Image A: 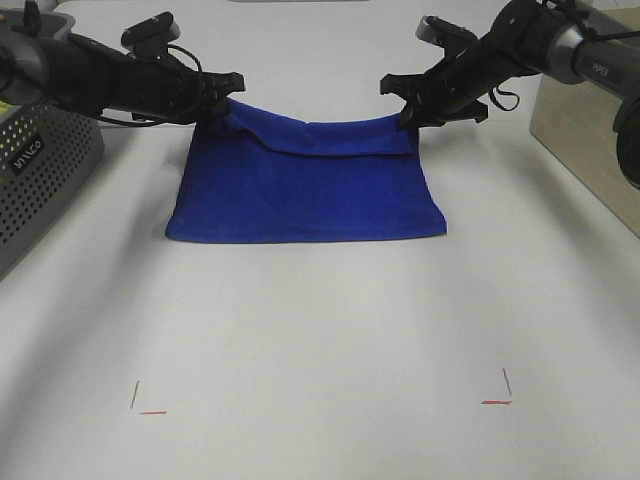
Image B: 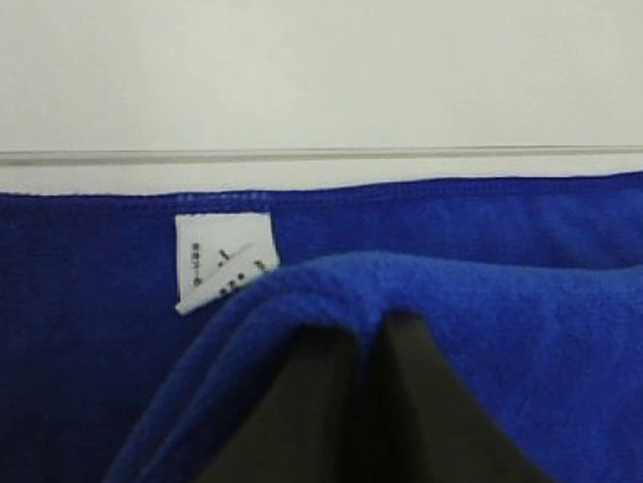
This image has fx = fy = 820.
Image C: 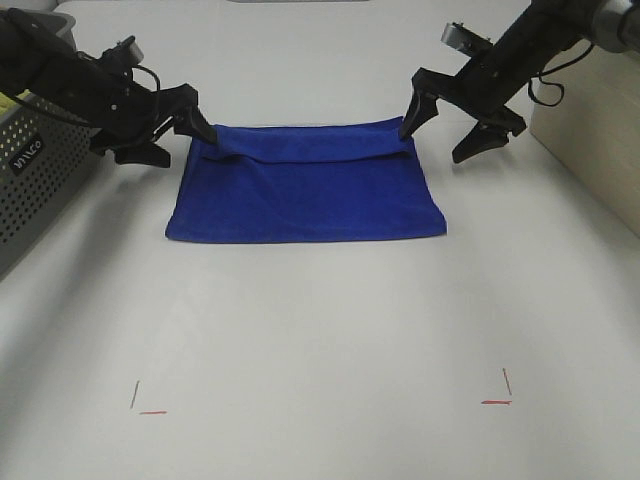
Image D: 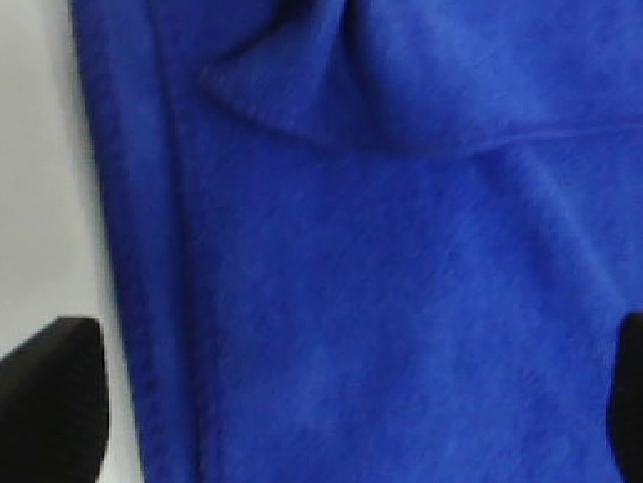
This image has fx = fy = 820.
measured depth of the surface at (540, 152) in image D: 223 millimeters.
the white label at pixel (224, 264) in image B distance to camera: 220 millimeters.
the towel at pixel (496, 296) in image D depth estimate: 213 millimeters.
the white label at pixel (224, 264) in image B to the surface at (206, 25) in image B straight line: 81 millimeters.
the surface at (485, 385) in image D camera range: 211 millimeters.
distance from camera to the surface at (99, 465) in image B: 191 millimeters.
